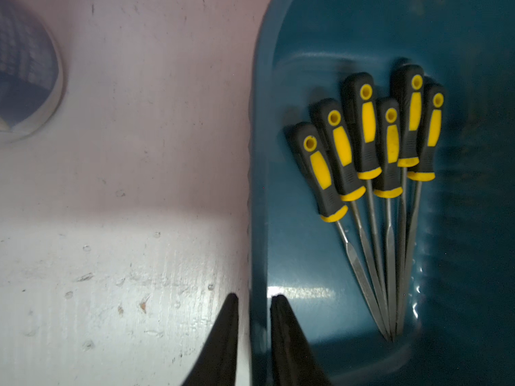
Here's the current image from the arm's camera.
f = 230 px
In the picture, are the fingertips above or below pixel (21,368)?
above

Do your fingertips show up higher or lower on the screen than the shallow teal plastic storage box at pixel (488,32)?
lower

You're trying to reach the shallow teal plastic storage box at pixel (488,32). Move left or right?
right

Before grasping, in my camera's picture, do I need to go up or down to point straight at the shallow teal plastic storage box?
up

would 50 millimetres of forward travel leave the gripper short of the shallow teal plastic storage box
yes

